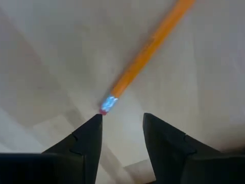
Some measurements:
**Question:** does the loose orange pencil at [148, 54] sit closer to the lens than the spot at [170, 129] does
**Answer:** no

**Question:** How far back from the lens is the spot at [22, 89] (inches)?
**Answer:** That's 4.2in.

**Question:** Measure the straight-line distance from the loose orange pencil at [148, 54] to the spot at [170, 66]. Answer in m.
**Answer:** They're about 0.019m apart.

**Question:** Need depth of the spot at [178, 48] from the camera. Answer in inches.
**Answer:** Depth: 4.3in.

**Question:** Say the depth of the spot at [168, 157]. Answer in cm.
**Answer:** About 7.7cm.

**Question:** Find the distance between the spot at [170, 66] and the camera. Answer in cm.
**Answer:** The depth is 11.6cm.

